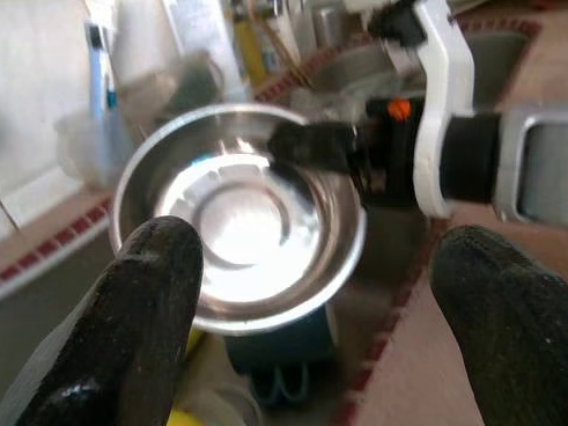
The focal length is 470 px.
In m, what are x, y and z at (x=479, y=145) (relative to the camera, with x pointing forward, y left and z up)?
(0.212, -0.089, 0.031)

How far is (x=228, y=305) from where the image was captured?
0.907 feet

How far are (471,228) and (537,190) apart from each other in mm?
122

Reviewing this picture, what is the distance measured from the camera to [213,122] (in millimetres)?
301

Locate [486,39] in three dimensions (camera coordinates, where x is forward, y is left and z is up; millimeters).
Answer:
(726, -317, 272)

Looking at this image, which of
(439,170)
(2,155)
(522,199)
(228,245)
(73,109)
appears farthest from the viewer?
(73,109)

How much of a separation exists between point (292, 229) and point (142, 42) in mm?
392

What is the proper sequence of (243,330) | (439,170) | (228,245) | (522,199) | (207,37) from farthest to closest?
1. (207,37)
2. (228,245)
3. (243,330)
4. (439,170)
5. (522,199)

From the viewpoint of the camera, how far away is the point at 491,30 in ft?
2.36

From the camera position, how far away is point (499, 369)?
75 millimetres

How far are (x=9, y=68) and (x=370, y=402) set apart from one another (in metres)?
0.45

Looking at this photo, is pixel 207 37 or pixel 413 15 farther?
pixel 207 37

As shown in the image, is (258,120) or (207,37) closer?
(258,120)

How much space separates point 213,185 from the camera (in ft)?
1.02

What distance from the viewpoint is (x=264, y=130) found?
1.006 feet

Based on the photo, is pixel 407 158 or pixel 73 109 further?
pixel 73 109

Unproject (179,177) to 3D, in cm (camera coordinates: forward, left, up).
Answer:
(30.9, 6.9, 2.4)

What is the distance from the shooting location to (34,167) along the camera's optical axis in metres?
0.48

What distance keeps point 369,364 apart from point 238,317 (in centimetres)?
7.7

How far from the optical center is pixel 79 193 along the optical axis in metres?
0.51

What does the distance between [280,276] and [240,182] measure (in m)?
0.07

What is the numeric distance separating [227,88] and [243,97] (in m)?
0.02

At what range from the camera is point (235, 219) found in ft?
1.00
